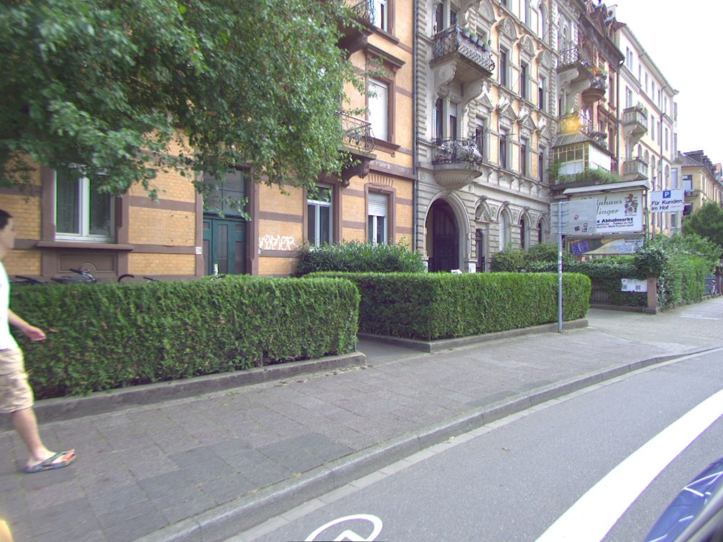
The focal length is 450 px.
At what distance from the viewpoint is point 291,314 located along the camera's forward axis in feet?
18.7

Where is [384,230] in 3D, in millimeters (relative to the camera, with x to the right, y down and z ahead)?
(771, -1329, 15349)

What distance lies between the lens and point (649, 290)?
16.4 m

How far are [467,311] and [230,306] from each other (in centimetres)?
465

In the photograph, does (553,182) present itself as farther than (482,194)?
Yes

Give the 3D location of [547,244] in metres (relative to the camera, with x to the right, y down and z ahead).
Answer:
(8.88, -1.23, 21.98)

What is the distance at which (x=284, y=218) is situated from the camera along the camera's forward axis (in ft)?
39.2

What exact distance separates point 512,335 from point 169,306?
7.01 metres

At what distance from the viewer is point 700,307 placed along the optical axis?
727 inches

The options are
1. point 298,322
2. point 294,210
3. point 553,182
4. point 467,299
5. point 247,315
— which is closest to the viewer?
point 247,315

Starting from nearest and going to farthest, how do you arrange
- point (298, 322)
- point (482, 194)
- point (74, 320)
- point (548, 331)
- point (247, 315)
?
point (74, 320)
point (247, 315)
point (298, 322)
point (548, 331)
point (482, 194)

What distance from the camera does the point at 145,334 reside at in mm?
4486

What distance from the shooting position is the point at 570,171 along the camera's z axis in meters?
24.2

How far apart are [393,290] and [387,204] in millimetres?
7489

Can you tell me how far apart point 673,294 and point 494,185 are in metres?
7.89

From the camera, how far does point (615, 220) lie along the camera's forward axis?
17449 millimetres

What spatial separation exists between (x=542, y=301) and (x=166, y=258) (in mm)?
8394

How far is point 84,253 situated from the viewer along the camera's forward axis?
8452 mm

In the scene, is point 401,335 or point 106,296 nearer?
point 106,296

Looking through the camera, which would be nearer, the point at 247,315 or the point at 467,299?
the point at 247,315

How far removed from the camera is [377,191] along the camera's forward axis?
15.0m

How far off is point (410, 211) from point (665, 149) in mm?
41347

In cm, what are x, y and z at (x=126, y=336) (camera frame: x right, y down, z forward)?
(-235, 63, 437)
